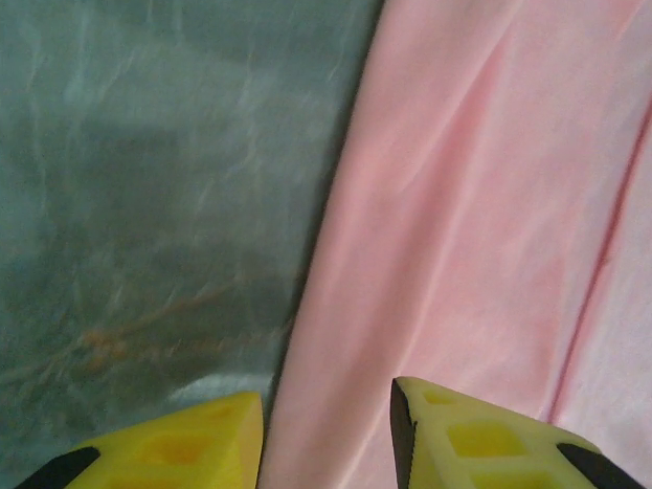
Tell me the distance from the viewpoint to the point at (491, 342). 15.0 cm
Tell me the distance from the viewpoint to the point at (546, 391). 16.9 cm
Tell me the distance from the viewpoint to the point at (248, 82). 10.0 cm
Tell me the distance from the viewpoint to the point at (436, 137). 12.7 cm
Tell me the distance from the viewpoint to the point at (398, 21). 11.5 cm
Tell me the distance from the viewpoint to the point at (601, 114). 16.2 cm
